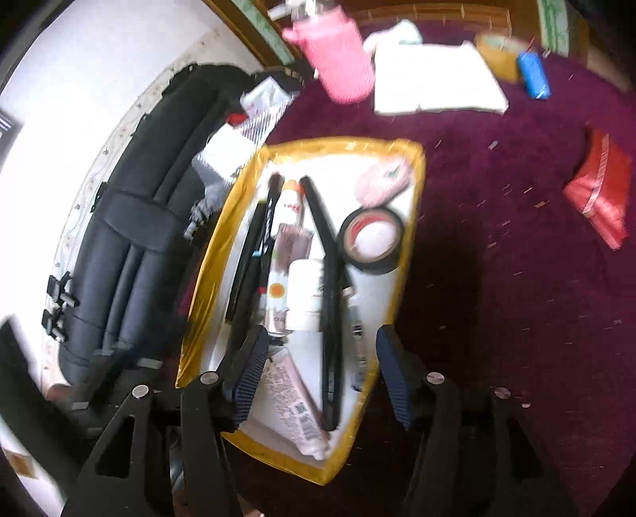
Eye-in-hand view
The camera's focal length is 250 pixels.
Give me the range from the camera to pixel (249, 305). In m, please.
0.237 meters
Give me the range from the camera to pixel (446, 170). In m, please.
0.204 meters
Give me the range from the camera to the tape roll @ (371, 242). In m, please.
0.203 meters
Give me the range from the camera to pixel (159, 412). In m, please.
0.063 meters
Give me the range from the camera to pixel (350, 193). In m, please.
0.229 meters
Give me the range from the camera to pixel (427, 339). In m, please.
0.169 meters
